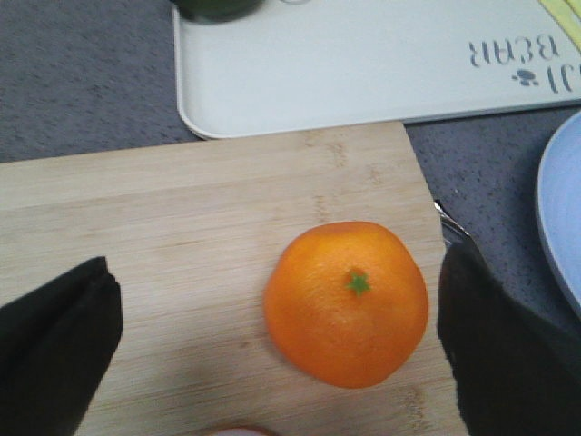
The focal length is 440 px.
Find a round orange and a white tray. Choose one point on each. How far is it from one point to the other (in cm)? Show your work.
Round orange: at (346, 295), depth ≈ 18.4 cm
White tray: at (311, 64), depth ≈ 35.1 cm
Offset in the image plane ≈ 14.6 cm
Depth offset = 35.1 − 18.4 = 16.7 cm
Straight-line distance = √(offset in the image plane² + depth offset²) = √(14.6² + 16.7²) = 22.2 cm
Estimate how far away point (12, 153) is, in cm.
29.3
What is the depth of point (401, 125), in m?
0.303
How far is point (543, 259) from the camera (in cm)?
27.6
